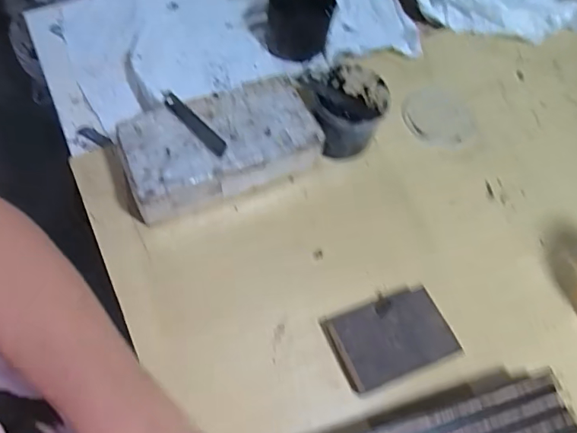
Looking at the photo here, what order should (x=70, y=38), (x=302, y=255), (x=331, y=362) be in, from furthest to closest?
(x=70, y=38) → (x=302, y=255) → (x=331, y=362)

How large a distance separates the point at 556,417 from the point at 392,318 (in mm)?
142

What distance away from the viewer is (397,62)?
670 mm

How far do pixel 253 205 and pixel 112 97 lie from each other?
0.779 feet

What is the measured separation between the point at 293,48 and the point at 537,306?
0.420 metres

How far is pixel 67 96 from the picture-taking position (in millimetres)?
602

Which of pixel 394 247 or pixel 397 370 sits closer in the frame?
pixel 397 370

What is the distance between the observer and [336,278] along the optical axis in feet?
1.714

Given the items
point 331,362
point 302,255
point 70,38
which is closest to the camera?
point 331,362

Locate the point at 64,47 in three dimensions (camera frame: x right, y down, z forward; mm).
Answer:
(-306, -231, 637)

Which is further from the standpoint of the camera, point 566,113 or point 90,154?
point 566,113

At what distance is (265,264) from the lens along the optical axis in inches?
20.58

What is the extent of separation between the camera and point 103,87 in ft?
2.021

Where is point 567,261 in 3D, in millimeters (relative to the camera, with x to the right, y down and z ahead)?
(285, 45, 561)

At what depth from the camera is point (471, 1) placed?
0.694 metres

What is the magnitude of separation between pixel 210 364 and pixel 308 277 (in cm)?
13.1

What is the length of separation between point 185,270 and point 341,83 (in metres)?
0.276

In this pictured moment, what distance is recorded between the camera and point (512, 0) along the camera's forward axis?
26.86 inches

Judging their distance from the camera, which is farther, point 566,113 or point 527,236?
point 566,113

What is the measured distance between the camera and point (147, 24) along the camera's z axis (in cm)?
67.3

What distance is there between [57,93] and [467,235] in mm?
517

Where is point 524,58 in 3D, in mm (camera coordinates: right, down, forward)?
(312, -214, 704)

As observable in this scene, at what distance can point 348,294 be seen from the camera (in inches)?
20.23
